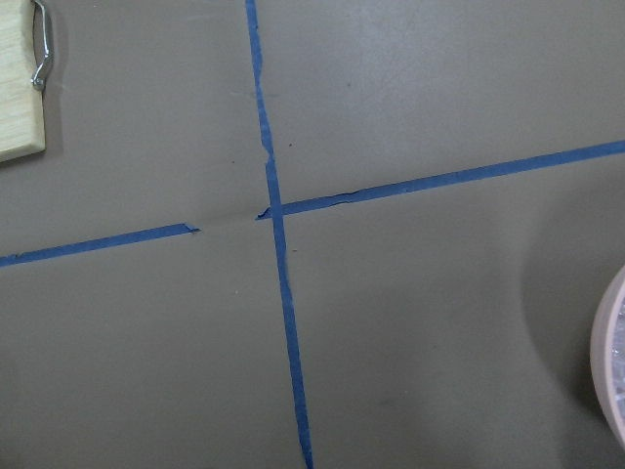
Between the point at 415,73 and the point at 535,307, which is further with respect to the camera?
the point at 415,73

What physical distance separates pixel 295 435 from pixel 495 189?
26.0 cm

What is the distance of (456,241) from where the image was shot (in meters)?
0.37

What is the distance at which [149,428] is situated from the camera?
1.289 ft

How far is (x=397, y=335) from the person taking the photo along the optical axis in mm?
368

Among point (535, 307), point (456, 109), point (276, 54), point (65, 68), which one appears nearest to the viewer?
point (535, 307)

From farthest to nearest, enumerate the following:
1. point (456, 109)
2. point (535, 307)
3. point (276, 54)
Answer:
point (276, 54)
point (456, 109)
point (535, 307)

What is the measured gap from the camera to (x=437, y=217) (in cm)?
37.5

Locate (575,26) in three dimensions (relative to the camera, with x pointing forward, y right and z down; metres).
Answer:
(0.376, 0.219, -0.173)

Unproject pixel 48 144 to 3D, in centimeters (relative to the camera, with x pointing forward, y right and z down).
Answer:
(44.9, -26.4, -8.9)

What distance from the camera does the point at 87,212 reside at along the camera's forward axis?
0.43 metres

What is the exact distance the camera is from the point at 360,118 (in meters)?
0.40

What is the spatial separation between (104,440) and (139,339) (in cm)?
9.2

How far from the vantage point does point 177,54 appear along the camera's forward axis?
1.437ft

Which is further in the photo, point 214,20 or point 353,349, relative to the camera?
point 214,20

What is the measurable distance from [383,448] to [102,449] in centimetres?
24.6

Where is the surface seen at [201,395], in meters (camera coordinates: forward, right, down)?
(0.389, -0.096, 0.140)

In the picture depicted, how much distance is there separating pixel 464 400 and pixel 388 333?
76 mm

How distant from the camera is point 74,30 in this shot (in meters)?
0.46

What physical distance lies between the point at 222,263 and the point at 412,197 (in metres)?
0.17

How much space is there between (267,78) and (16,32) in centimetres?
26.9

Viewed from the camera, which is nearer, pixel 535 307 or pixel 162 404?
pixel 535 307

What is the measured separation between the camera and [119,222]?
424mm
